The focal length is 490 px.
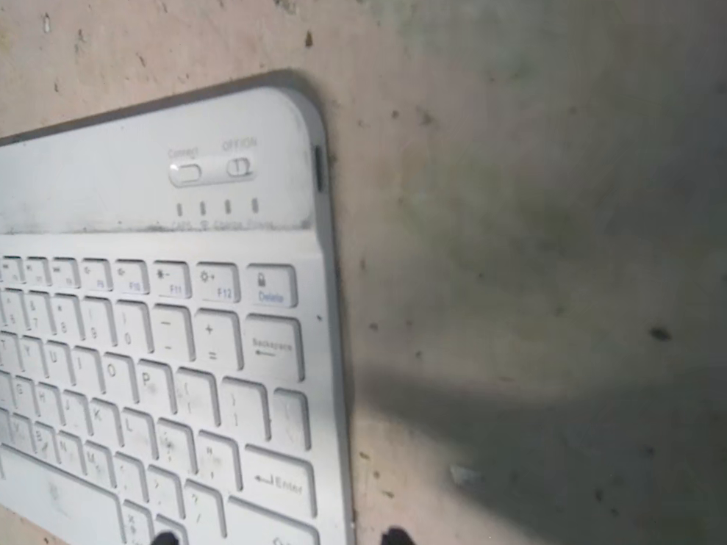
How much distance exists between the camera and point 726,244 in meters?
0.085

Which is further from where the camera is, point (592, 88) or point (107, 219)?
point (107, 219)

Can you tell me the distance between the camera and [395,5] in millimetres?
95

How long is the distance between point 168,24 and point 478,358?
0.334ft

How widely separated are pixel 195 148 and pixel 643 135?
91mm

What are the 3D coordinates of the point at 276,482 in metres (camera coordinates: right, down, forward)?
(-0.024, 0.053, 0.132)

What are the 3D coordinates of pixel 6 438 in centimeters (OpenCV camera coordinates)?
(-16.0, 7.0, 19.6)

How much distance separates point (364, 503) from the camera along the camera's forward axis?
0.124 meters

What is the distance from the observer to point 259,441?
13.3 cm

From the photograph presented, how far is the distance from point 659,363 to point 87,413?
0.167 m

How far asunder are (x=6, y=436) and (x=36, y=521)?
0.039m

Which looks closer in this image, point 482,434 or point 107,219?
point 482,434

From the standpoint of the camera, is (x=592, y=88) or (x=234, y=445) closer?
(x=592, y=88)

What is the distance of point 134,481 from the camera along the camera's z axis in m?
0.160

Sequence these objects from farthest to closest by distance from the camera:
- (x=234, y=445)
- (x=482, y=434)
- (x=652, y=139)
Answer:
1. (x=234, y=445)
2. (x=482, y=434)
3. (x=652, y=139)

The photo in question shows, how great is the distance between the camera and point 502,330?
0.331 feet

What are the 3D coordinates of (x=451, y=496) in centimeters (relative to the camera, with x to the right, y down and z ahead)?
(1.8, 4.5, 11.3)

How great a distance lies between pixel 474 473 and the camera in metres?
0.110

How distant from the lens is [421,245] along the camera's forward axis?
0.338ft

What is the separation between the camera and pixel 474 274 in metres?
0.100

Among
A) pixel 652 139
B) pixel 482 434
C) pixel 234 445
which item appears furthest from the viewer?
pixel 234 445

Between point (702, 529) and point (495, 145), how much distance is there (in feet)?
0.226
